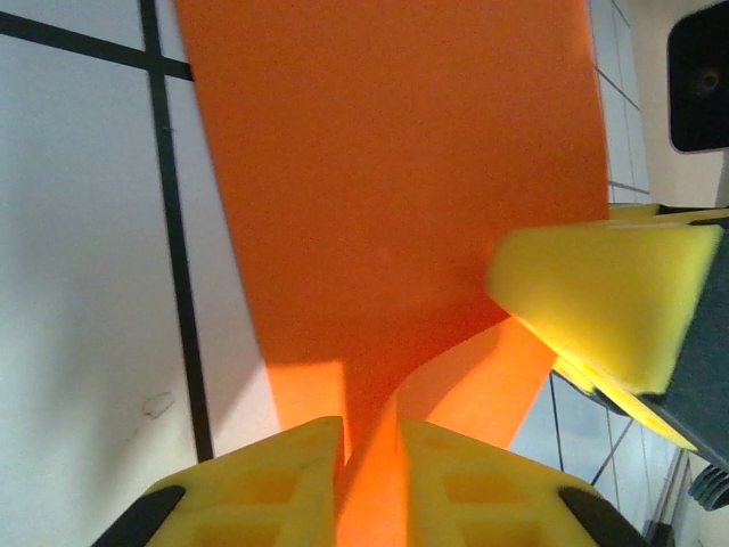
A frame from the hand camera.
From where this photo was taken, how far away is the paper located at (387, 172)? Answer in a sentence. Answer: Seen from the camera, the paper located at (387, 172) lies at a depth of 136 millimetres.
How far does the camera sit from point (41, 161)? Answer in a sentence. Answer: Point (41, 161) sits 77 millimetres from the camera.
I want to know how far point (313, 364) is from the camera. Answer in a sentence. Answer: The scene depth at point (313, 364) is 116 millimetres.
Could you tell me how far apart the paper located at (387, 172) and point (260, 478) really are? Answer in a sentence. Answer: The paper located at (387, 172) and point (260, 478) sit about 93 millimetres from each other.
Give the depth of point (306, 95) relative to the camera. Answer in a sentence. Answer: Measured from the camera, point (306, 95) is 119 millimetres away.
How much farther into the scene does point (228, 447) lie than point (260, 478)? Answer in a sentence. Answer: Point (228, 447) sits deeper in the scene than point (260, 478), by 27 millimetres.
